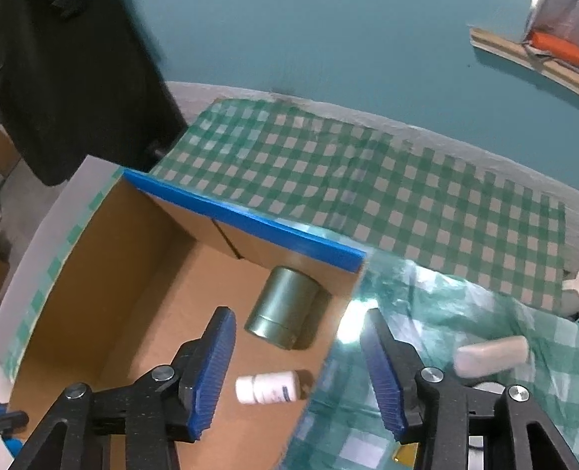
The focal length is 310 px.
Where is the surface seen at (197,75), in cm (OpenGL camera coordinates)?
(-32.1, 55.5, -93.4)

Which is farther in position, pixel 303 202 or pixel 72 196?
pixel 303 202

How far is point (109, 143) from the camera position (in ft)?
3.07

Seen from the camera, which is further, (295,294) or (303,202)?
(303,202)

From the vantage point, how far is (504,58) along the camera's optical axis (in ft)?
1.38

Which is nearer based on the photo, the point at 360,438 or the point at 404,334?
the point at 360,438

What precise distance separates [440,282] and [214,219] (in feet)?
0.69

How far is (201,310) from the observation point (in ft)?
0.96

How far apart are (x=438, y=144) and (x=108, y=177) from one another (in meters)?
0.74

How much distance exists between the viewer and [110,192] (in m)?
0.24

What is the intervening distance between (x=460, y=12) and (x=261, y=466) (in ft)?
2.43

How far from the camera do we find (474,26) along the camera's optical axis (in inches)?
16.08

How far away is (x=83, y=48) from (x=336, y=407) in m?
1.09

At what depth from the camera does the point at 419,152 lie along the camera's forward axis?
2.384ft

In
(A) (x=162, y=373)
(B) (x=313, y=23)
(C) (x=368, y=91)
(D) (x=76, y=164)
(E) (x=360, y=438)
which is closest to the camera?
(A) (x=162, y=373)

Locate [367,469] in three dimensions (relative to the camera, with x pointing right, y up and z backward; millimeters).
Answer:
(66, -201, -201)

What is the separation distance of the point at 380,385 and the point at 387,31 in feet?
2.22

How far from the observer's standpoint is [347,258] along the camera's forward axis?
0.18 metres

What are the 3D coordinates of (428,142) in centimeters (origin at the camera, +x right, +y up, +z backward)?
(36.2, 24.4, -71.9)

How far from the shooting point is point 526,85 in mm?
437

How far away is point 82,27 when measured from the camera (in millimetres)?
617

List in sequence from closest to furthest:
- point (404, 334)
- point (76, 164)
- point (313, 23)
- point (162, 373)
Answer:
point (162, 373)
point (404, 334)
point (313, 23)
point (76, 164)

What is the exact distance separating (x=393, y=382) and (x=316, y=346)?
19.1cm
